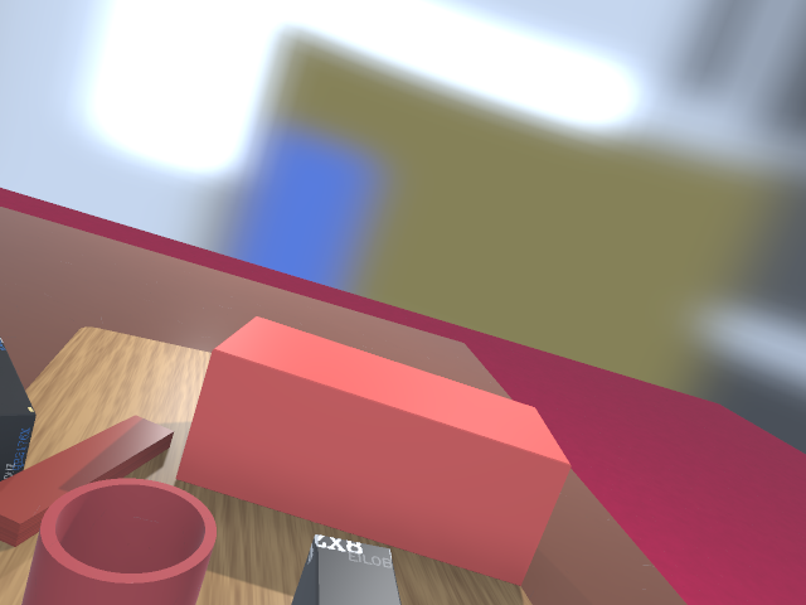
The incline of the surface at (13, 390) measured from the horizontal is 0 degrees.
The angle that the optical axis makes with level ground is 10 degrees.
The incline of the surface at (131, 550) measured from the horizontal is 90 degrees.
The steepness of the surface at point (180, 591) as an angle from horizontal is 90 degrees.
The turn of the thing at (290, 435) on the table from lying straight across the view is 0 degrees.
